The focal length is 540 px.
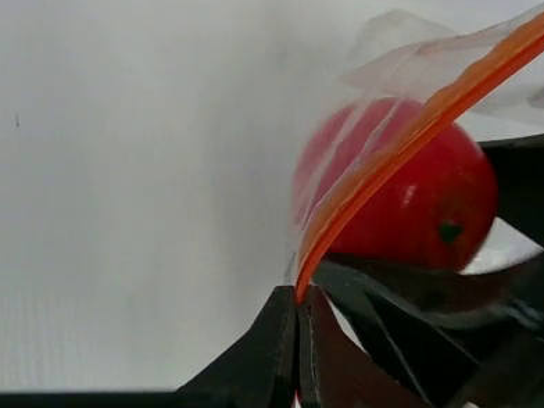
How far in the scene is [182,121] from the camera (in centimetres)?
33.6

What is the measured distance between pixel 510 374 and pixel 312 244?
53 mm

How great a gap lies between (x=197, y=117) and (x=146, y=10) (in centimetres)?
7.1

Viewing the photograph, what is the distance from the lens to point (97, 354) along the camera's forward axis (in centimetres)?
29.9

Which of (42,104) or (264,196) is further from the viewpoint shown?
(264,196)

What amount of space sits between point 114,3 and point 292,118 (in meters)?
0.129

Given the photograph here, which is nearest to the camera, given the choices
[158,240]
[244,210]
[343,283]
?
[343,283]

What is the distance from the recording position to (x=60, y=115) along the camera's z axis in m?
0.308

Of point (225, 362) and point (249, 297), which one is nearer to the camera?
point (225, 362)

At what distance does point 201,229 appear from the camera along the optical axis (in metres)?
0.331

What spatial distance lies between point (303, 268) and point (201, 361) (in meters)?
0.215

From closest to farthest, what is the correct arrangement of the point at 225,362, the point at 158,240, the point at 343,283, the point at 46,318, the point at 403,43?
the point at 225,362 → the point at 343,283 → the point at 46,318 → the point at 158,240 → the point at 403,43

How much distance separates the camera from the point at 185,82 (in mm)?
340

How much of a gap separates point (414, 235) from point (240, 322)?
17.9 cm

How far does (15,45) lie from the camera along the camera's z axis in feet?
0.999

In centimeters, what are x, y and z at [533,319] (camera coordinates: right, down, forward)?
(5.5, 2.4, 10.9)

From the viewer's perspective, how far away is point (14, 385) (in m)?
0.280

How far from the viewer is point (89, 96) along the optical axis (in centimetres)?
31.6

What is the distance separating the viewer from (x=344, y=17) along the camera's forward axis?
396 mm

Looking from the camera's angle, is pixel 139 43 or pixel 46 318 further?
pixel 139 43

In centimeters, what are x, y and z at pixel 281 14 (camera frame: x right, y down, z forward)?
(0.6, -12.8, 37.4)

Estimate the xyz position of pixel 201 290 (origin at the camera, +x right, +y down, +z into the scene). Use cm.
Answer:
(-4.2, 5.2, 32.7)

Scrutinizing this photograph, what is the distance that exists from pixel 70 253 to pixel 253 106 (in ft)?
0.476
